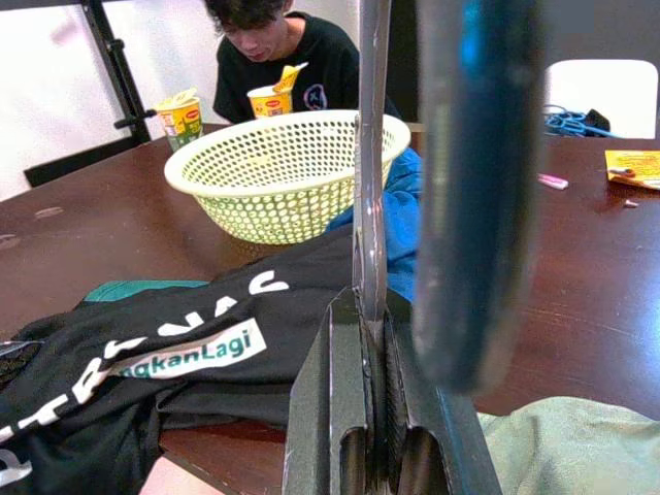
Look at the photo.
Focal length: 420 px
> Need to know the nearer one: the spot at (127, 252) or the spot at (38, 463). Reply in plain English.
The nearer one is the spot at (38, 463).
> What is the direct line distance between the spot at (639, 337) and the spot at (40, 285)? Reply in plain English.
Best guess: 24.1 inches.
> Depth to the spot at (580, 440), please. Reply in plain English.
About 8.6 inches.
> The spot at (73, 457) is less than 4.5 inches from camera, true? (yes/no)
no
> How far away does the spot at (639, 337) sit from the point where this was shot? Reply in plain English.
The depth is 13.0 inches.
